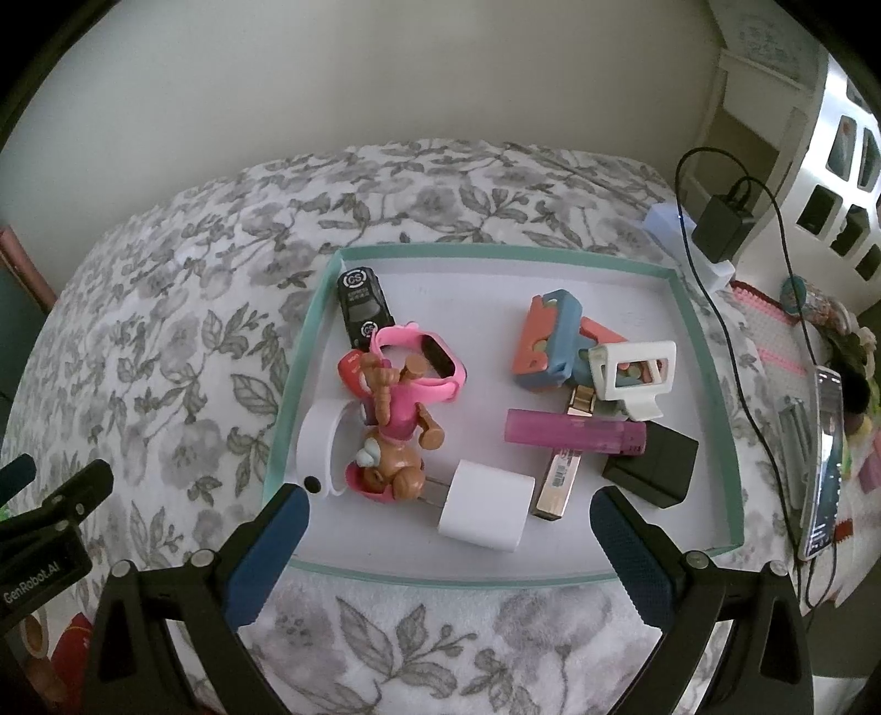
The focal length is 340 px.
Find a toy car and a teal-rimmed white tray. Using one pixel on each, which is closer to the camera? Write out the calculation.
Toy car: at (364, 308), depth ≈ 22.1 cm
Teal-rimmed white tray: at (468, 307), depth ≈ 24.7 cm
Depths: 22.1 < 24.7
Answer: toy car
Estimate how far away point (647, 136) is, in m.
0.366
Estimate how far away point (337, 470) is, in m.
0.188
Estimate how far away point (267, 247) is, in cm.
30.0
